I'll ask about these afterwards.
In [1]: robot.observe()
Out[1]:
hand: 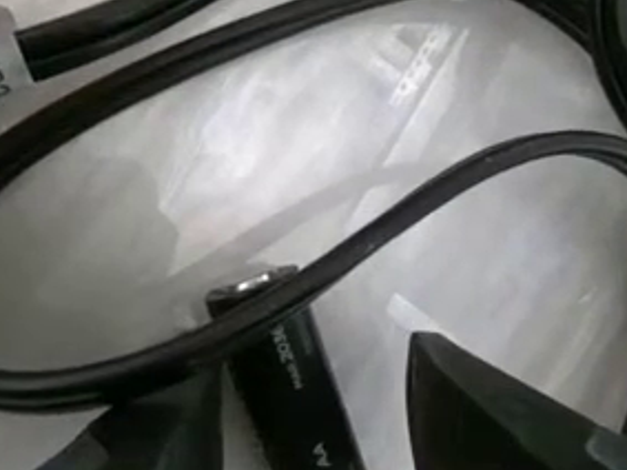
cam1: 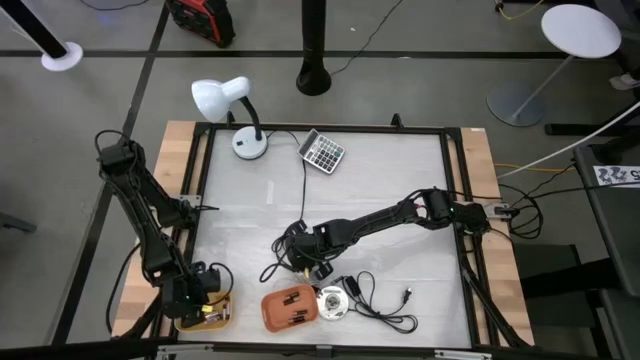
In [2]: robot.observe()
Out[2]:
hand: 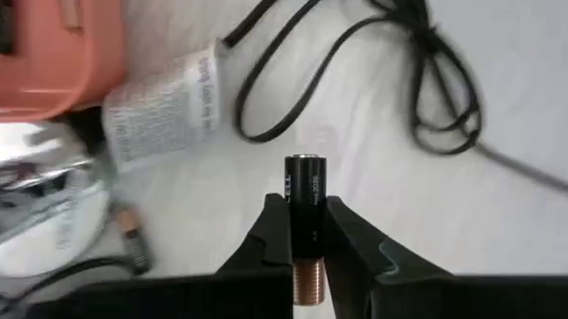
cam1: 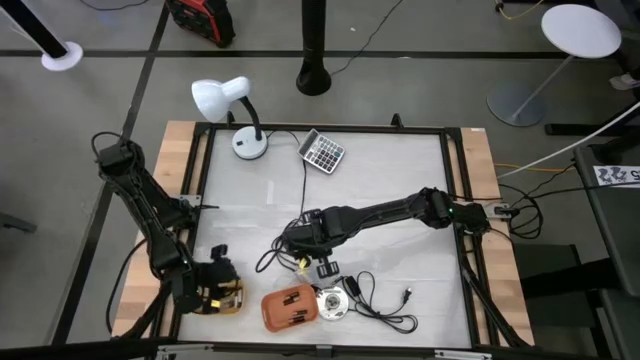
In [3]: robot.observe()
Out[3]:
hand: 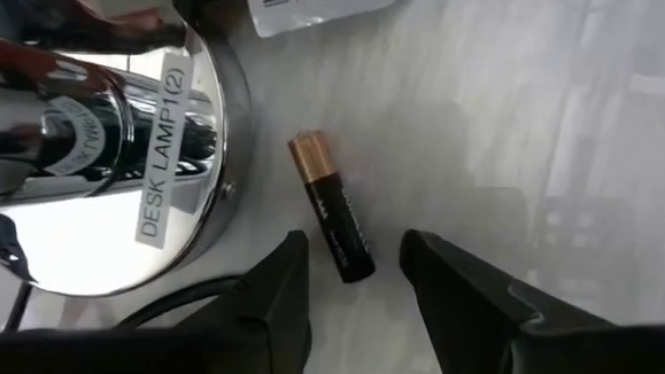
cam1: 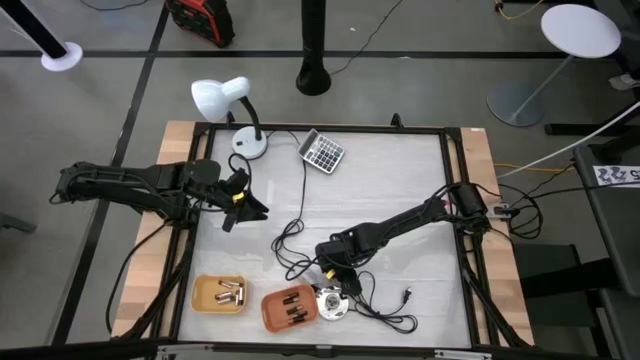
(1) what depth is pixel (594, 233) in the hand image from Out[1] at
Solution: 130 mm
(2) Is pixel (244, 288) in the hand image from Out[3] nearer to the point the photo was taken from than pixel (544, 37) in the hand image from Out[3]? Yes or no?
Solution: yes
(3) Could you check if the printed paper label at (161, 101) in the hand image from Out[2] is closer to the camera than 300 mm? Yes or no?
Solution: yes
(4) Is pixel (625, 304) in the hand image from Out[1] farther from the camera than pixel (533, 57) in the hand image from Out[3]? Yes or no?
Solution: yes
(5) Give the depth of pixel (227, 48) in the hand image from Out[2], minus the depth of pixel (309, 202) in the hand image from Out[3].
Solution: 80 mm
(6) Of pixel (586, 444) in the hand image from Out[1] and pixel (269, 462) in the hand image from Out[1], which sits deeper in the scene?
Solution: pixel (269, 462) in the hand image from Out[1]
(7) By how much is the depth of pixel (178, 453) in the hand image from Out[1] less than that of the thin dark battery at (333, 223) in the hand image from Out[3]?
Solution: 36 mm
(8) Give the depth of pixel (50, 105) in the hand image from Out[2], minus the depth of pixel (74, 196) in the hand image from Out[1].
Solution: 70 mm
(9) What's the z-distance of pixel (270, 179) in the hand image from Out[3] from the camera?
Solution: 113 mm
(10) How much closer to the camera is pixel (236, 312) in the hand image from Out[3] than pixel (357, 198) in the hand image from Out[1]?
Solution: 54 mm
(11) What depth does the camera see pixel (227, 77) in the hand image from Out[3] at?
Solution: 102 mm
